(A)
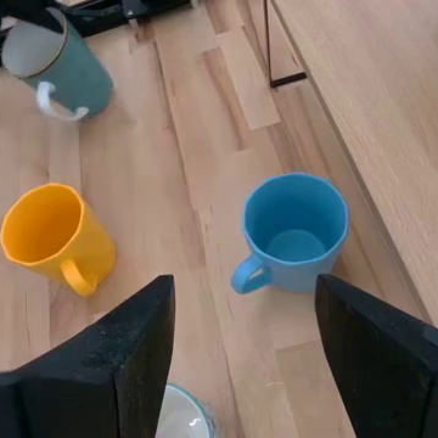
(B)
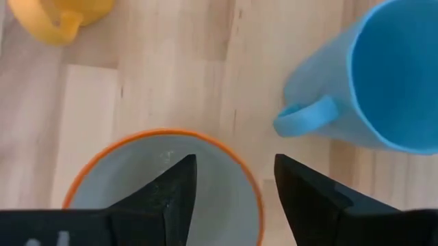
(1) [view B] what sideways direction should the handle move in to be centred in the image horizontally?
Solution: Left.
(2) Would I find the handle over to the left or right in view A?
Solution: Left.
